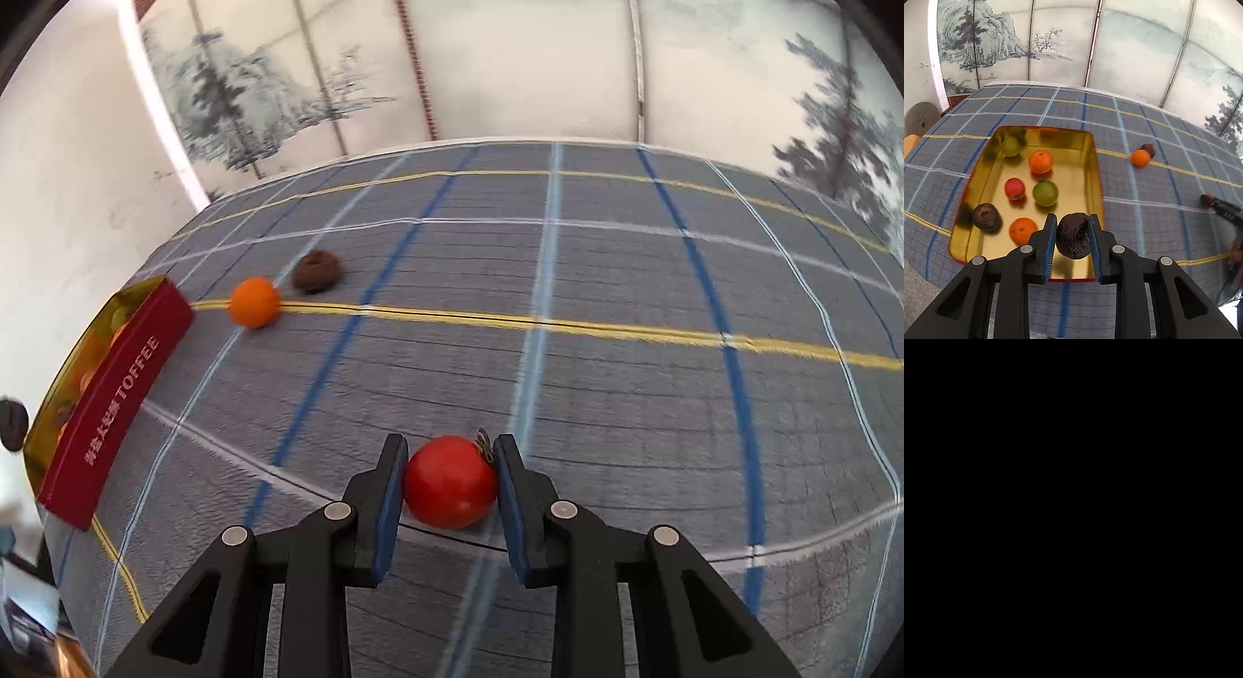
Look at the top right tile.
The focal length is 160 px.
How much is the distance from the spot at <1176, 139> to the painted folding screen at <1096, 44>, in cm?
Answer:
66.9cm
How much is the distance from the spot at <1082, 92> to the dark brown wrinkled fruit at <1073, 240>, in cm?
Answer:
54.7cm
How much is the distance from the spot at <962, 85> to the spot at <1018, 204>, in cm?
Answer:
154.6cm
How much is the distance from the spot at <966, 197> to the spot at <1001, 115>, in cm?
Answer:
28.0cm
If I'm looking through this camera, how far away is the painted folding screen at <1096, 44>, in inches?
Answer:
26.7in
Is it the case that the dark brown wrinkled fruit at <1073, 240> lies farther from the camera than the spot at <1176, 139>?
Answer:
no
